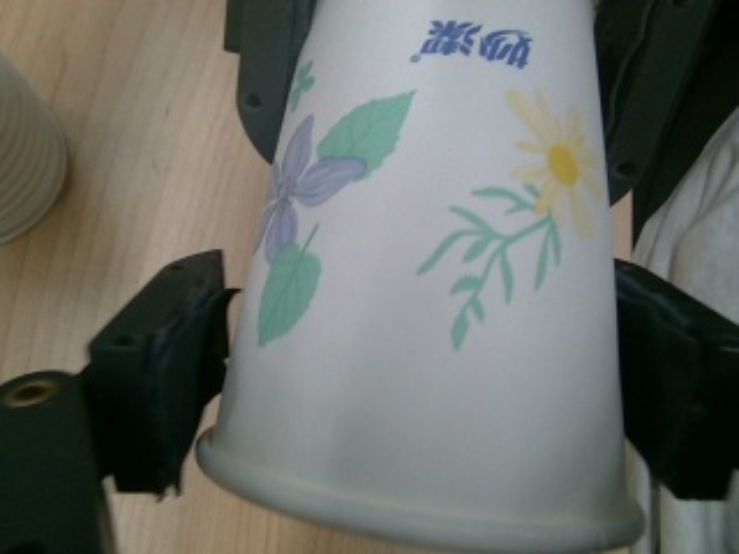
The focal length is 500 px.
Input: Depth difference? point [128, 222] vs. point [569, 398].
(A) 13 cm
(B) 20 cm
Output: A
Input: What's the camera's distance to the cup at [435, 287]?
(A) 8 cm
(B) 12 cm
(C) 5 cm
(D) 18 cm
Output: C
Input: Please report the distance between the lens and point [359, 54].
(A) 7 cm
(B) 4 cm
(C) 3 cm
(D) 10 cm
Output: A
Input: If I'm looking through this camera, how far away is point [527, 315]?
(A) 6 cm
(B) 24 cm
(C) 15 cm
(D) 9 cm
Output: A
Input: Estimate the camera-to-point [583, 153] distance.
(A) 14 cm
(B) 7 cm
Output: B
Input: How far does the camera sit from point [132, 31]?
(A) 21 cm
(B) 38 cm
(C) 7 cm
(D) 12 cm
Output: A
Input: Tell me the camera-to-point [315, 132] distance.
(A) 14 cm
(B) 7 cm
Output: B
